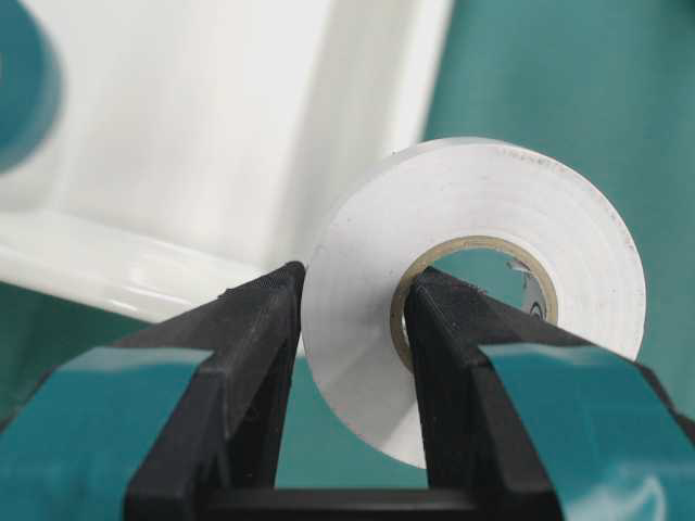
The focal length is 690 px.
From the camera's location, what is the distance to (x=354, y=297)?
130mm

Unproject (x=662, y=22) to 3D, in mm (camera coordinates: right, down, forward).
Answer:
(132, -95, 278)

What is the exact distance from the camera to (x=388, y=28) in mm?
249

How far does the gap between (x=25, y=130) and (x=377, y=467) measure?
170 mm

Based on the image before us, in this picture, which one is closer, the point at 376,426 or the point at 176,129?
the point at 376,426

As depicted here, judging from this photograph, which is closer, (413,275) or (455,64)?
(413,275)

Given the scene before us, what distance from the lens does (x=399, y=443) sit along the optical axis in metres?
0.139

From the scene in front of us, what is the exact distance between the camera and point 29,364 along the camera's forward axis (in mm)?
242

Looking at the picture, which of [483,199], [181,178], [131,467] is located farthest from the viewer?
[181,178]

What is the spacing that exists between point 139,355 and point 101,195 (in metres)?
0.179

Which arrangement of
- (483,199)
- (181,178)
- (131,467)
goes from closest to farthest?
(131,467), (483,199), (181,178)

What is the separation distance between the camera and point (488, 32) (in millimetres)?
271

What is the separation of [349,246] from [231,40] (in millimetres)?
161

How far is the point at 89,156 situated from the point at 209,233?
0.170ft

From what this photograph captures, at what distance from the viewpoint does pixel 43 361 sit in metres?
0.242

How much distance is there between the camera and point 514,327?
9.7cm

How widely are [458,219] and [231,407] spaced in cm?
6.1

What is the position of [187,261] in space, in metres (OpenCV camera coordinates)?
(-0.054, 0.002, 0.250)

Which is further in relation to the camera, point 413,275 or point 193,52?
point 193,52

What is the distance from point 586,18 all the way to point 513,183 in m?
0.185

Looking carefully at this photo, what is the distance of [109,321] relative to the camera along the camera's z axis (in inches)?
9.66

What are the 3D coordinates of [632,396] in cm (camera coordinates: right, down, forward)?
(3.2, 1.5, 7.5)

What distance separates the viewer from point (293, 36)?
263 mm
